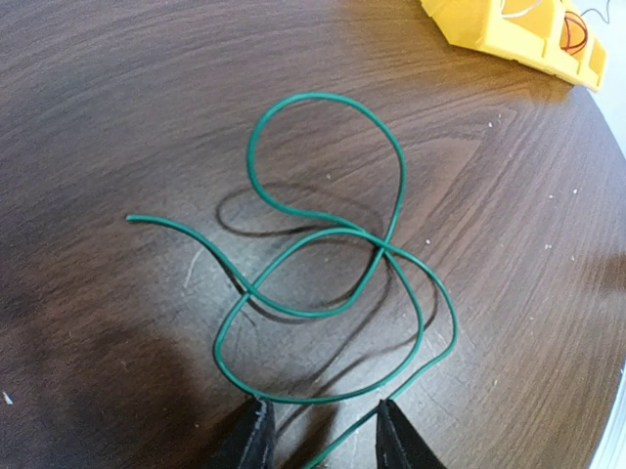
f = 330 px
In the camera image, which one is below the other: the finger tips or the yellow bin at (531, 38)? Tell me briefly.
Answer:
The finger tips appear below the yellow bin at (531, 38) in the camera image.
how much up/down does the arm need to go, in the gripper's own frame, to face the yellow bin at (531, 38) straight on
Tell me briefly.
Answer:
Offset is 6 inches up.
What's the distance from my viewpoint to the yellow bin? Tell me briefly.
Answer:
8 inches or so.
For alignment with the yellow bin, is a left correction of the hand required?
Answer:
no
